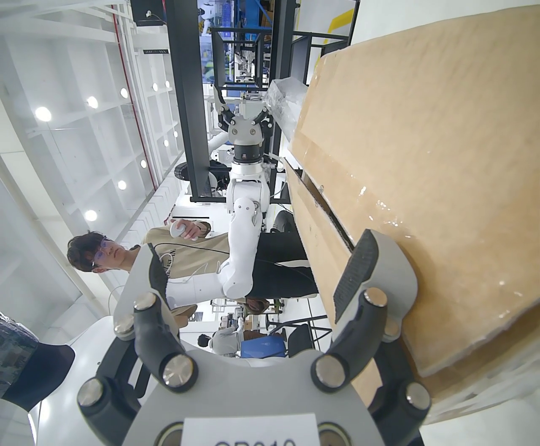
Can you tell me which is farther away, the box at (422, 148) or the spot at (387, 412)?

the box at (422, 148)

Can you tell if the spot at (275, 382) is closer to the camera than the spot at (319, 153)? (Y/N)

Y

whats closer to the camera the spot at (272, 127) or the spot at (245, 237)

the spot at (272, 127)

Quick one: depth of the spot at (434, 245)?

7.9 centimeters

